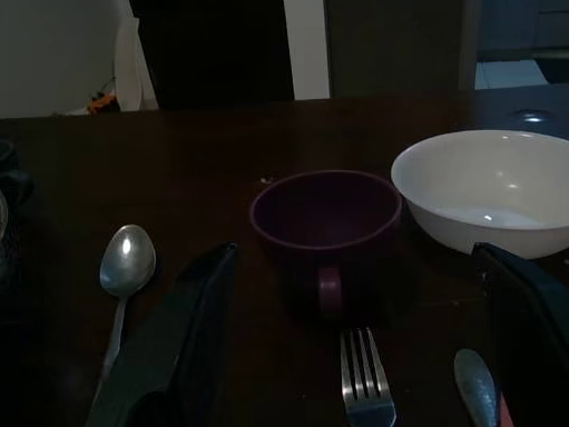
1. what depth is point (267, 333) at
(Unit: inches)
Close to 11.3 inches.
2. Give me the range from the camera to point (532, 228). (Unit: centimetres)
26.2 centimetres from the camera.
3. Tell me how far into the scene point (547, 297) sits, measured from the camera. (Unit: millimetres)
Approximately 78 millimetres.
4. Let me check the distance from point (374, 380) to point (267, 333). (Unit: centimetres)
Close to 7.6 centimetres.
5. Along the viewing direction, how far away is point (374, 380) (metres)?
Looks like 0.241 metres.
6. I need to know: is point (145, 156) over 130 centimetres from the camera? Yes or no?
no
